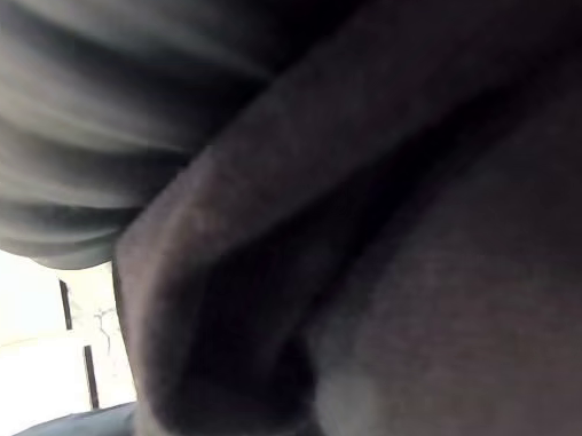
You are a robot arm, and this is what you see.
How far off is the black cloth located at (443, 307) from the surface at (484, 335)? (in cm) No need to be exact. 1
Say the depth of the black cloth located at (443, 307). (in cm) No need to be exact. 7
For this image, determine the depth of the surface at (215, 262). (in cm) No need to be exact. 6
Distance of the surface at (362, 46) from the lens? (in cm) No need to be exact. 5
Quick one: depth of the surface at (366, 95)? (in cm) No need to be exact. 6
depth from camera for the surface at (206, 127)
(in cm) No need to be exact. 6
